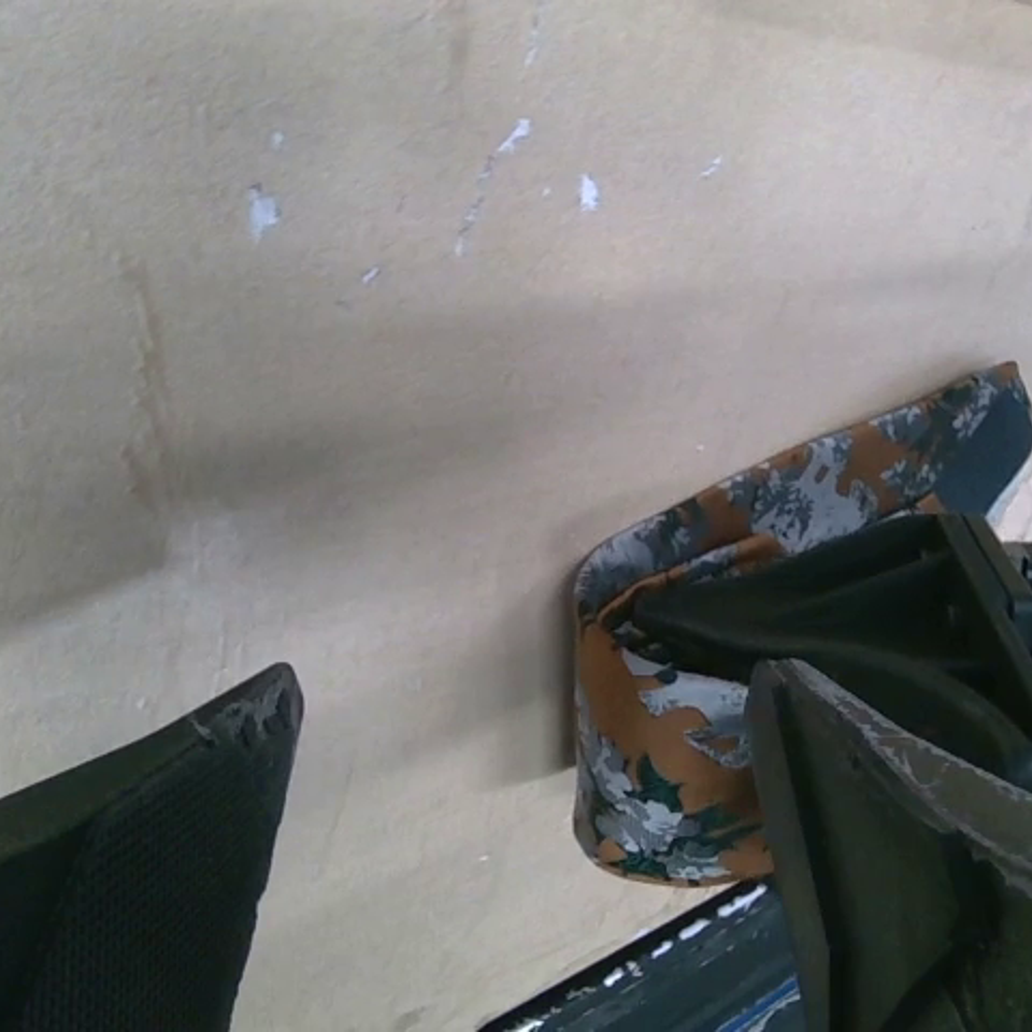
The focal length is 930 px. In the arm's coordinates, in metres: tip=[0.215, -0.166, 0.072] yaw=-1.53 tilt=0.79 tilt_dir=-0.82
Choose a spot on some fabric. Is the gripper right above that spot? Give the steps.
Fabric: at (934, 456)
Going straight down, the gripper lands at: (370, 559)
Error right in the picture ≈ 0.187 m
Error up in the picture ≈ -0.006 m, ignoring height (the point only appears above the landing spot because of the viewpoint)
Picture right, in the arm's axes = (cos(yaw), sin(yaw)) = (cos(-1.53), sin(-1.53)) = (0.041, -0.999)
Picture up, in the arm's axes = (-sin(yaw), cos(yaw)) = (0.999, 0.041)
Move = error right * picture right + error up * picture up = 0.187 * (0.041, -0.999) + (-0.006) * (0.999, 0.041) = (0.002, -0.187) m
New position = tip + move = (0.215, -0.166) + (0.002, -0.187) = (0.217, -0.353) m
Distance to move = sqrt(0.002^2 + (-0.187)^2) = 0.187 m
Lined up (within 0.02 m)? 0.187 >= 0.02, so no
